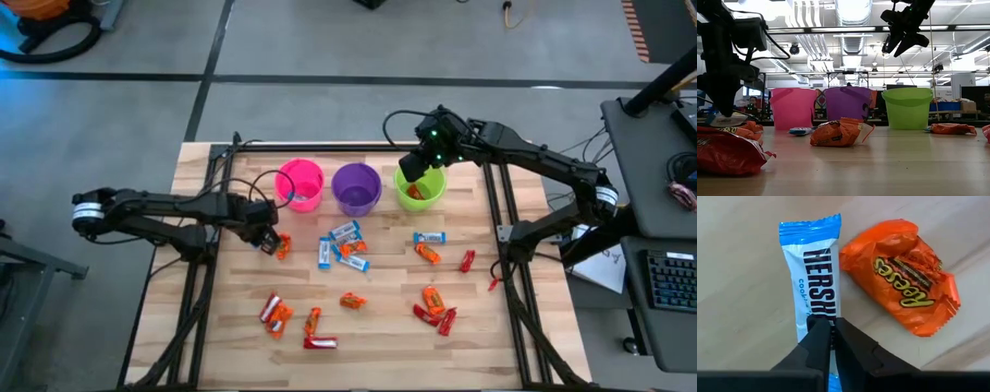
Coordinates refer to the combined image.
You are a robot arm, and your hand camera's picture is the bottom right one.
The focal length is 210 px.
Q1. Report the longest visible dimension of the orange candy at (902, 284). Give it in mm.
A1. Roughly 78 mm

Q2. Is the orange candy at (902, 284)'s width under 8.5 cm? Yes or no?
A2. Yes

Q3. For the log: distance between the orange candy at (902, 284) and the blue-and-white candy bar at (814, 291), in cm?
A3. Roughly 6.0 cm

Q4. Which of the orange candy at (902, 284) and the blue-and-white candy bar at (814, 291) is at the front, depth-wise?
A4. The blue-and-white candy bar

